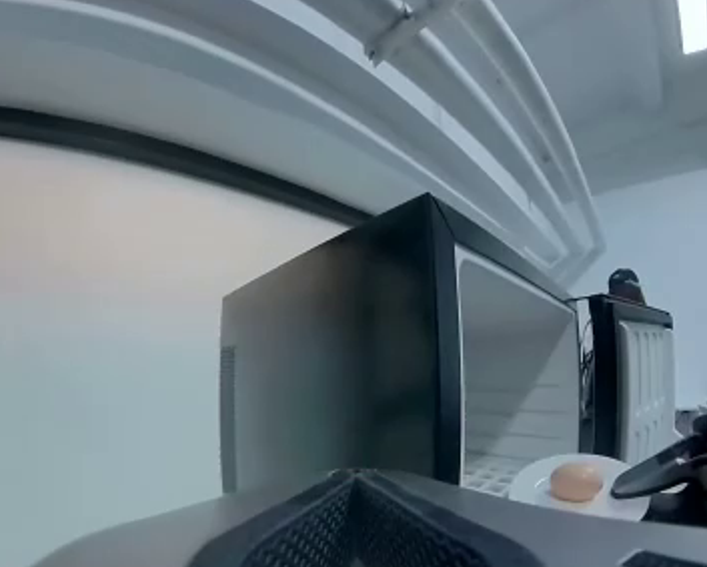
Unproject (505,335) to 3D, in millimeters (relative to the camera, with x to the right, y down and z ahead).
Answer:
(255, 83, 470)

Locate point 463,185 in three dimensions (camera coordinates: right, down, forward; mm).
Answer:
(548, -499, 1464)

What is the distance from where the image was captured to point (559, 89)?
200.4cm

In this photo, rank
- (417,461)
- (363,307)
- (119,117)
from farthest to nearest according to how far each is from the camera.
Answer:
(119,117) > (363,307) > (417,461)

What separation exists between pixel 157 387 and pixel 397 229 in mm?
811

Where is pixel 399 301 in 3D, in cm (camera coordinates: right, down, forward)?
(2.5, 0.9, 16.0)

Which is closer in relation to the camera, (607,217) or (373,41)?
(373,41)

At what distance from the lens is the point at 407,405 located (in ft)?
0.47

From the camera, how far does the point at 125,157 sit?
0.75 m

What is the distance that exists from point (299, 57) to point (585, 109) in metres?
2.70

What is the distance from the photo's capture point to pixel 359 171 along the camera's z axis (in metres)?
1.07

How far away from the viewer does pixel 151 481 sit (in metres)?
0.60

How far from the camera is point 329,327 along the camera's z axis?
20.1cm

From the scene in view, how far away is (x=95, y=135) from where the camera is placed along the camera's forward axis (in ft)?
2.21

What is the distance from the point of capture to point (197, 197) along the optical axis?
2.908ft

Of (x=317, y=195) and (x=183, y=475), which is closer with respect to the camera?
(x=183, y=475)

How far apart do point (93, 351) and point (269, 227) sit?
0.67 metres

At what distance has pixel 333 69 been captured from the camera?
0.87 metres

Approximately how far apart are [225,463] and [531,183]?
5.818 feet

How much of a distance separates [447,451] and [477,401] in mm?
408

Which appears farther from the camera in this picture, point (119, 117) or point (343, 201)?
point (343, 201)

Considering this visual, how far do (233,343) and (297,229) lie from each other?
2.702 feet

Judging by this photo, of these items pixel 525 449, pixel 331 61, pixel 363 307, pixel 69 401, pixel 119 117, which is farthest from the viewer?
pixel 331 61
